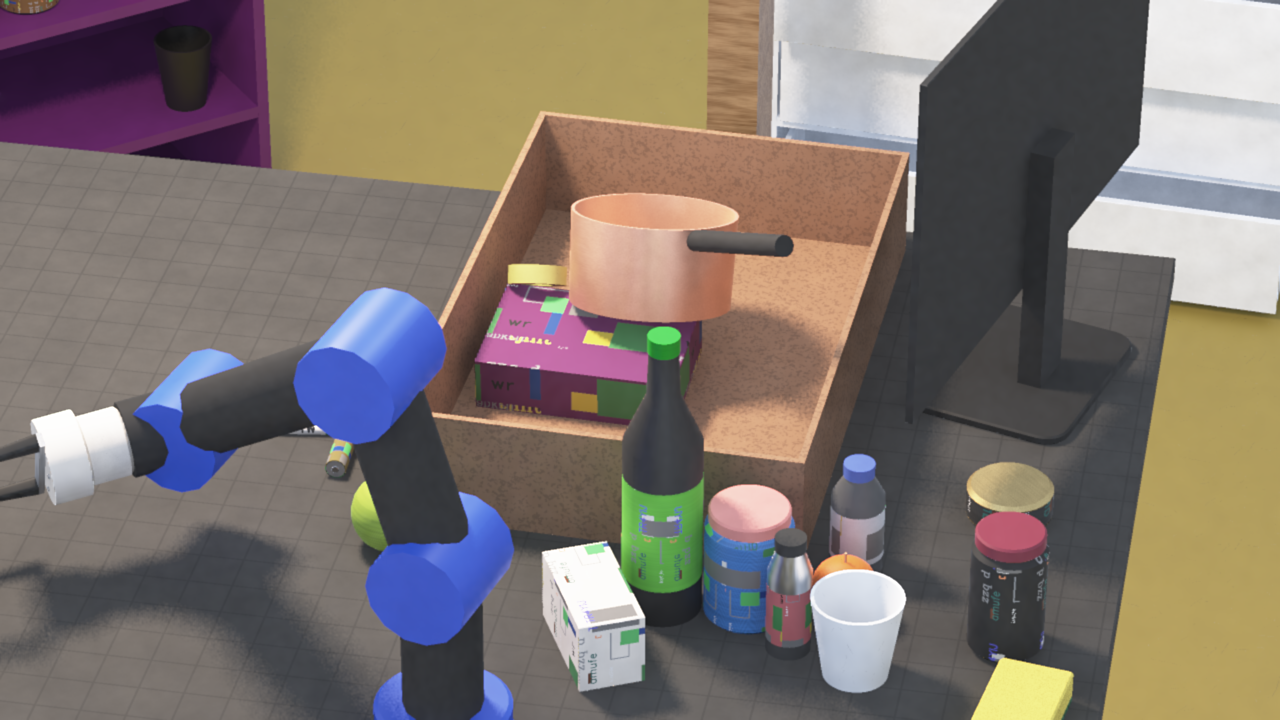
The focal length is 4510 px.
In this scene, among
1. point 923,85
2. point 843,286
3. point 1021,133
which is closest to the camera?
point 923,85

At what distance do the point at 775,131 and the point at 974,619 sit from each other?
7.694 ft

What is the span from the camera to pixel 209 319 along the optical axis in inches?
185.07

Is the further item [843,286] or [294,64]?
[294,64]

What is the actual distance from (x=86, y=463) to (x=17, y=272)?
0.599 meters

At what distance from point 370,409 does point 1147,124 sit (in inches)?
102.83

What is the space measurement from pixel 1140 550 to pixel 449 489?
2067 millimetres

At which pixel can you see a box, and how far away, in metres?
(570,358), 4.529 metres

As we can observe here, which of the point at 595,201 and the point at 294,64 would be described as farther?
the point at 294,64

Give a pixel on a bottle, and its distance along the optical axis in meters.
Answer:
(663, 493), 4.165 meters

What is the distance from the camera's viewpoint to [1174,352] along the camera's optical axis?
20.530 ft

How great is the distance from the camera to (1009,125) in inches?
171.88

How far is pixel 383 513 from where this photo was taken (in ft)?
12.993

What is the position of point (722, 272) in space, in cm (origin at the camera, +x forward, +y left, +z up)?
(454.3, -8.3, 8.8)

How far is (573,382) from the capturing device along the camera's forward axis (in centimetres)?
451.4

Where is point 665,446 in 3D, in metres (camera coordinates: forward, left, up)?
(4.144, -0.023, -0.079)

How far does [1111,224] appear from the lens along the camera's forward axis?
6.303 meters

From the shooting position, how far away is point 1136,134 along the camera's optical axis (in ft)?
15.607

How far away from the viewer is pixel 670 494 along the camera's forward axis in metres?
4.166
